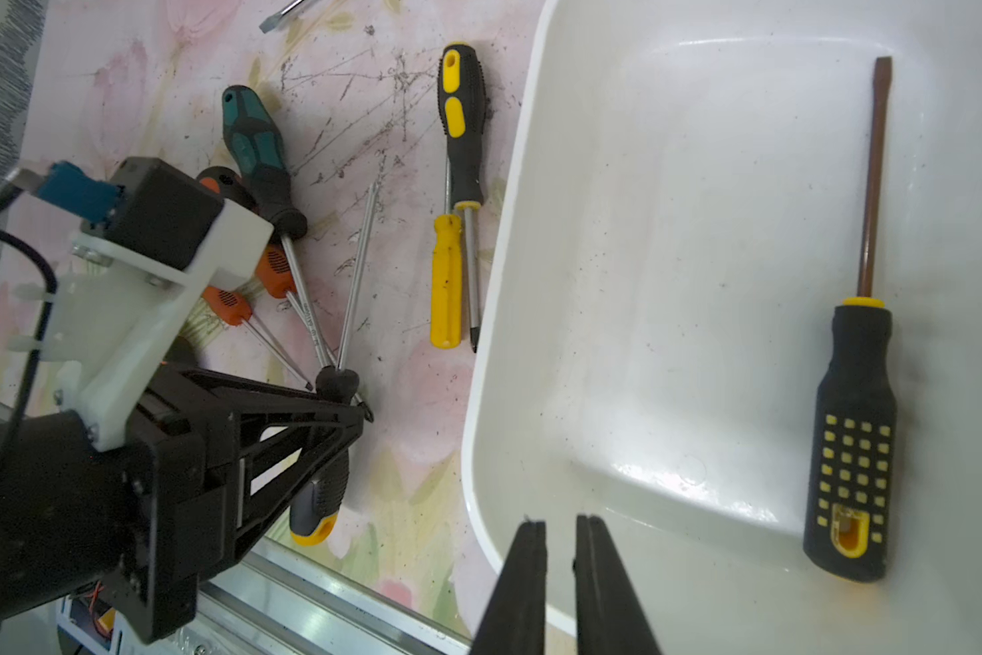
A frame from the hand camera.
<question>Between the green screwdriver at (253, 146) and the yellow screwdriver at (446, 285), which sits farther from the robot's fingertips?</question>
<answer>green screwdriver</answer>
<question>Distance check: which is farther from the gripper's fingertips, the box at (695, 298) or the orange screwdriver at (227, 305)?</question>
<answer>orange screwdriver</answer>
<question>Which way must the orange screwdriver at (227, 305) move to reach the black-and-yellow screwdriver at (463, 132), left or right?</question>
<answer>right</answer>
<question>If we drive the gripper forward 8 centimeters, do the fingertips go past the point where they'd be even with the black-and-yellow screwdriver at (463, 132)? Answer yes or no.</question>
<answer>No</answer>
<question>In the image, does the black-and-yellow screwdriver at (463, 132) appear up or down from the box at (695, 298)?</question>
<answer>up</answer>
